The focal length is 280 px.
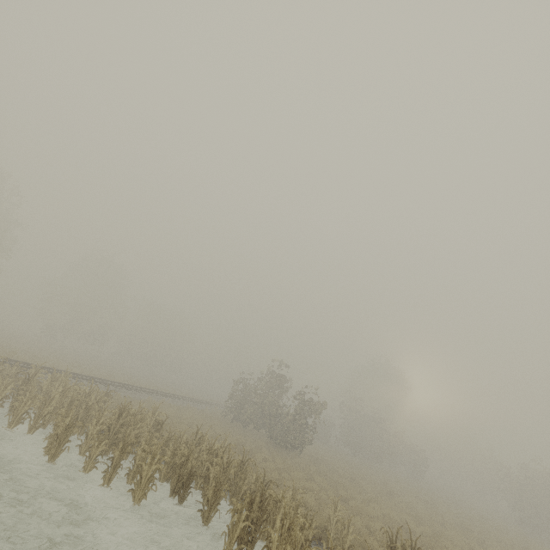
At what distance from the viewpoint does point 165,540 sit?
7.23m

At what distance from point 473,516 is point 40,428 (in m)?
31.4

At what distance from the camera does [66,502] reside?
740 centimetres

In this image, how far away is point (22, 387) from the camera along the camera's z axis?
11.5 m

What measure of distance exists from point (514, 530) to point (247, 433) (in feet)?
83.0

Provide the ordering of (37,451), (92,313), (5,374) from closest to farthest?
(37,451) < (5,374) < (92,313)

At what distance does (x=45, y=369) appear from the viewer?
763 inches

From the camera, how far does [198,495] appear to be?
1021 cm

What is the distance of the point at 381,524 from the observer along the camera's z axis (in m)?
12.3

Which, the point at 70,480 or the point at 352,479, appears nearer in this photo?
the point at 70,480

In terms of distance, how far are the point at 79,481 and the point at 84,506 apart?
1.36 m

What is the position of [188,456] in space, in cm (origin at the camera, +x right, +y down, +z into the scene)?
(-301, 634, 959)

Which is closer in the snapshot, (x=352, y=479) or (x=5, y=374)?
(x=5, y=374)

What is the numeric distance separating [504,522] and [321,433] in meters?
21.3

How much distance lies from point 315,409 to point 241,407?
8.62 meters

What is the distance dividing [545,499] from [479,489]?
18.7m

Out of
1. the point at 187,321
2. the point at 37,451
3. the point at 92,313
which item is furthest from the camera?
the point at 187,321

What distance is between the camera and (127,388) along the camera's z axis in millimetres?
23828

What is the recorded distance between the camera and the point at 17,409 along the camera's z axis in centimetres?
1012
